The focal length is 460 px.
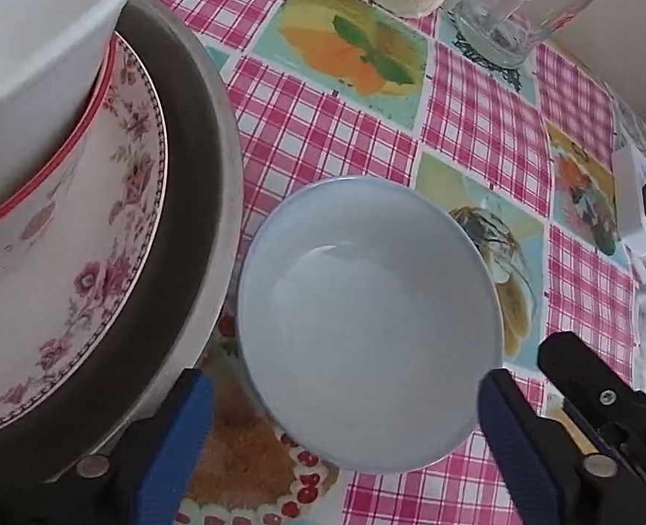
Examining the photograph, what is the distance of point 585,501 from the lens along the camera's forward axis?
63 mm

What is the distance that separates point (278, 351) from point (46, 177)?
0.358 feet

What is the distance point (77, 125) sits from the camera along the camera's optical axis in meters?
0.094

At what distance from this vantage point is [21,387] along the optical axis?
4.26 inches

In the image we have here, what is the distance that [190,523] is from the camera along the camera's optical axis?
15.9 centimetres

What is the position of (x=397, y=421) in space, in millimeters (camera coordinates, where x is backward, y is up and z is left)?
(-172, -64, -29)

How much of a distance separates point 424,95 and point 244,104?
13.1 cm

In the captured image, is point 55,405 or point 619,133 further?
point 619,133

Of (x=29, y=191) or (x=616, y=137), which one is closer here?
(x=29, y=191)

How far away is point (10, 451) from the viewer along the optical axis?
0.313ft

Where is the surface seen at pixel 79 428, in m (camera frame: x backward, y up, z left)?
(-0.106, -0.046, 0.068)

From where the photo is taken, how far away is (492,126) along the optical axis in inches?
12.45

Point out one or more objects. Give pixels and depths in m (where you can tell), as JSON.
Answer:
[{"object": "floral plate", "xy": [13, 363], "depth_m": 0.117}, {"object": "pale blue bowl", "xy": [367, 327], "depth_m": 0.193}, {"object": "metal dish", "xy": [197, 193], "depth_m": 0.145}, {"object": "glass mug", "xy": [523, 9]}, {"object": "red-rimmed bowl", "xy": [42, 218]}]

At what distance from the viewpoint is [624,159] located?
39.0 cm

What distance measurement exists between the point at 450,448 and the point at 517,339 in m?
0.132

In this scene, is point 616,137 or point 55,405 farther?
point 616,137

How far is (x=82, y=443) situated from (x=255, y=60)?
226mm

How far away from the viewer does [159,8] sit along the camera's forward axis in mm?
162
